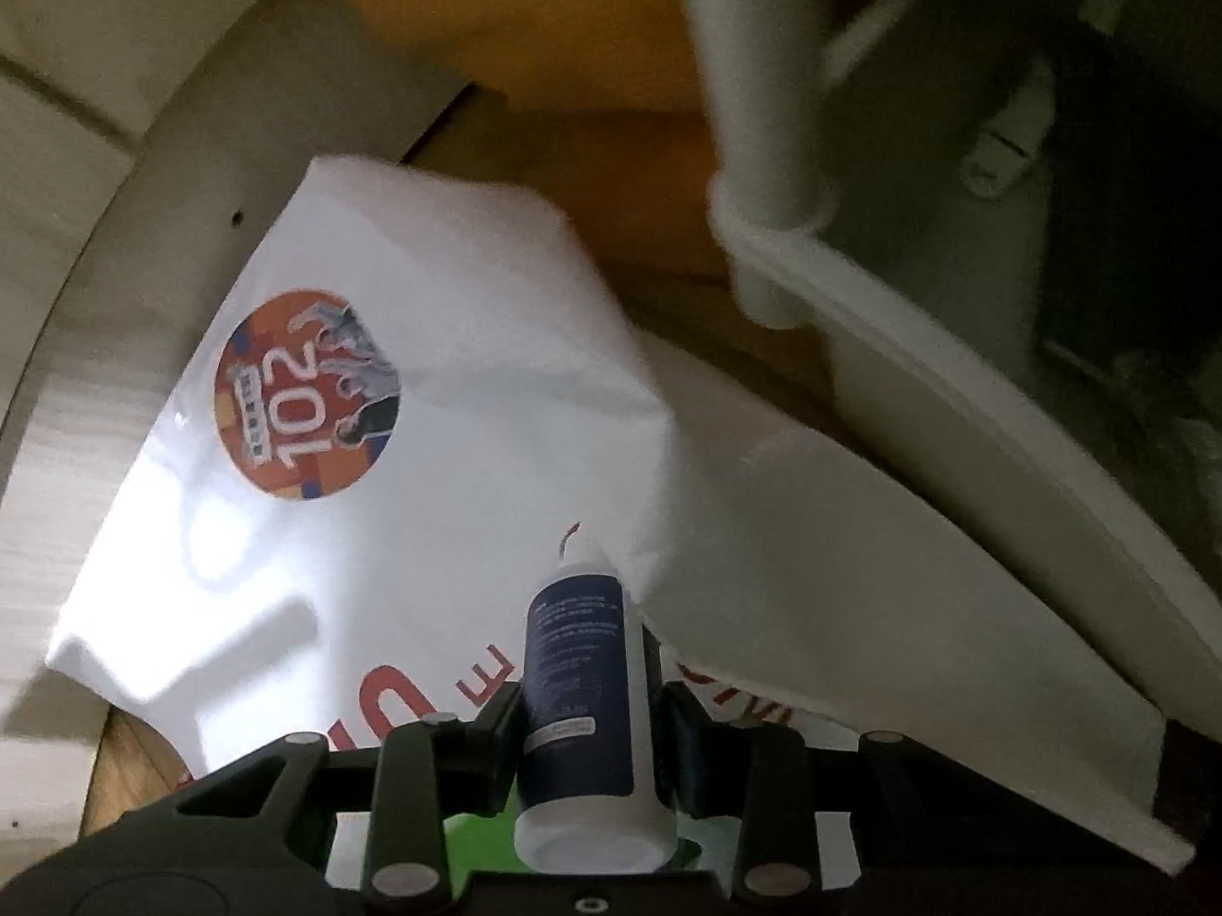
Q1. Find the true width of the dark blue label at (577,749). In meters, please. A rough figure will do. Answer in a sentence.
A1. The physical width of the dark blue label at (577,749) comes out to 0.02 meters.

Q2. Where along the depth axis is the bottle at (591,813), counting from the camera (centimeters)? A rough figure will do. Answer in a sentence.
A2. Relative to the camera, the bottle at (591,813) sits at a depth of 10 centimeters.

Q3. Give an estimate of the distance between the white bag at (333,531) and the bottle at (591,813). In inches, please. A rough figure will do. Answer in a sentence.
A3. The direct distance between the white bag at (333,531) and the bottle at (591,813) works out to 7 inches.

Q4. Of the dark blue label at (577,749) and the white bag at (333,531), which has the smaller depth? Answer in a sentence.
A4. Weighing the dark blue label at (577,749) against the white bag at (333,531) for camera distance, the nearer is the dark blue label.

